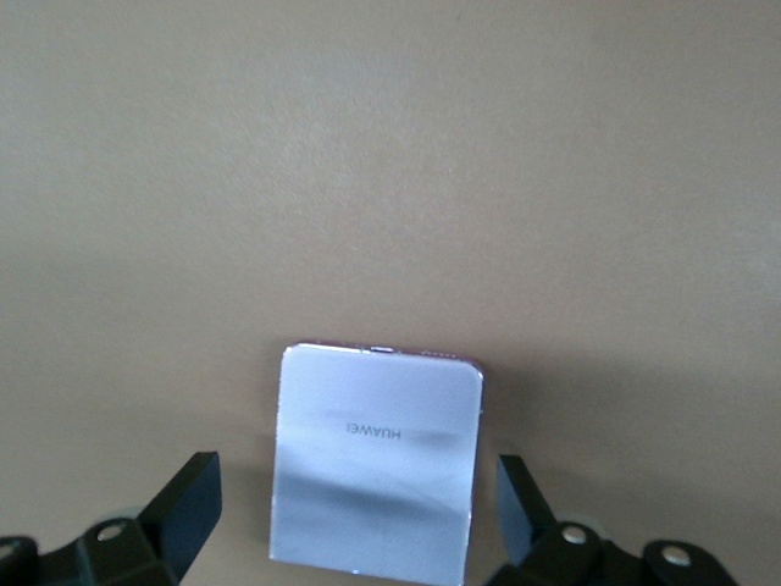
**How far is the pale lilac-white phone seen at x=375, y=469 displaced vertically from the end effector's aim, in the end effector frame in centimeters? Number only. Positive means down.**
0.4

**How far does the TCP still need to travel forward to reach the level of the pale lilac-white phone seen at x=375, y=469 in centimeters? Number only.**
0.6

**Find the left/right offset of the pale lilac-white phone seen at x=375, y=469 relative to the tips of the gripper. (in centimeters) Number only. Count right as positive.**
0.4

